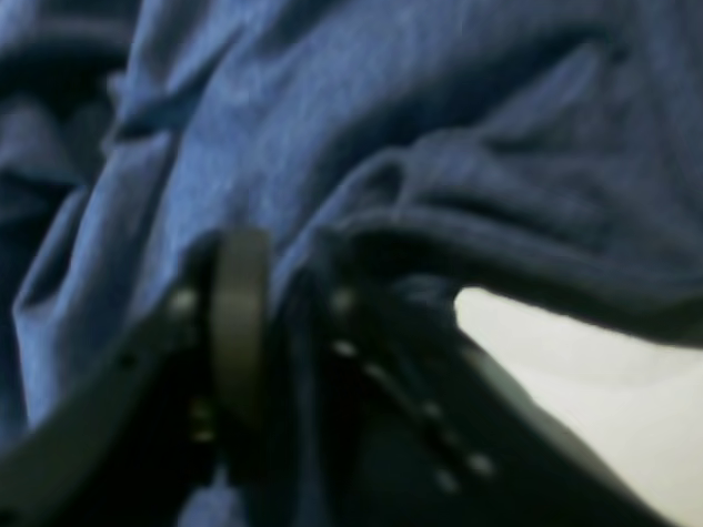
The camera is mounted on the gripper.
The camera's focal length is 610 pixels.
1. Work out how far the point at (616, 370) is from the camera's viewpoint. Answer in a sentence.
The distance between the lens and the point at (616, 370) is 13 cm.
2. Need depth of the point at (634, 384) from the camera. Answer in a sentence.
The point at (634, 384) has a depth from the camera of 13 cm.
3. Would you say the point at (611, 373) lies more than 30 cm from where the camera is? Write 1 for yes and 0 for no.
0
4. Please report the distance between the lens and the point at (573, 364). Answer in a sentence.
The estimated depth of the point at (573, 364) from the camera is 13 cm.
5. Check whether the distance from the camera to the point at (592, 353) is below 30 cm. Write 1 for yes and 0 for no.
1
